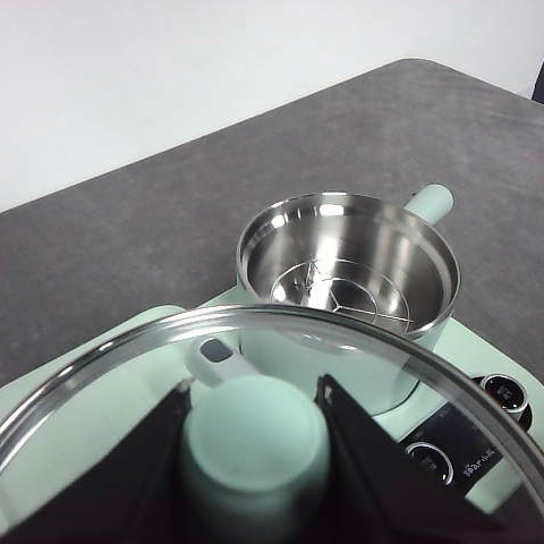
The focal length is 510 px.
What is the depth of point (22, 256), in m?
0.568
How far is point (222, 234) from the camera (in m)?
0.601
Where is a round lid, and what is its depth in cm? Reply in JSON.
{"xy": [93, 444], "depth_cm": 31.8}
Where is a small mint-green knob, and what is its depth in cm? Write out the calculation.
Pixel: (254, 447)
Endpoints: (181, 458), (328, 458)
Size in the image = 328 - 181 = 147 px
Physical size ≈ 2.6 cm
Depth = focal length * physical size / size in the image = 510 * 2.6 / 147 = 9.0 cm
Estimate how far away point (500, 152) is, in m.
0.740
